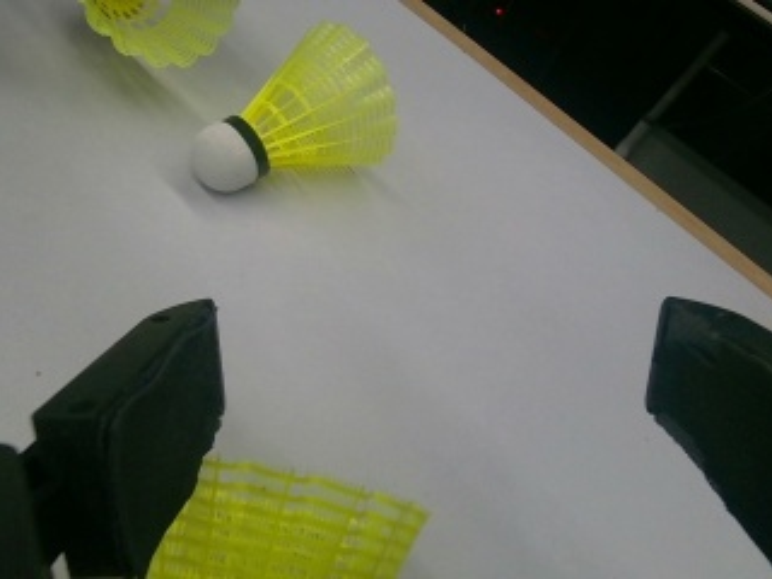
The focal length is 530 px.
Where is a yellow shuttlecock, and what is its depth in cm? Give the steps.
Location: (317, 121)
Edge pixels: (251, 183), (380, 63)
Size in the image = √((380 − 251)² + (183 − 63)²) = 176 px
Actual size ≈ 7.2 cm
Depth = focal length × actual size ÷ size in the image = 530 × 7.2 ÷ 176 = 21.7 cm
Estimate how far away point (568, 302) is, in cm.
26.3
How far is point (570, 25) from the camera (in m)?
1.523
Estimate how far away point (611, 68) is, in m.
1.488
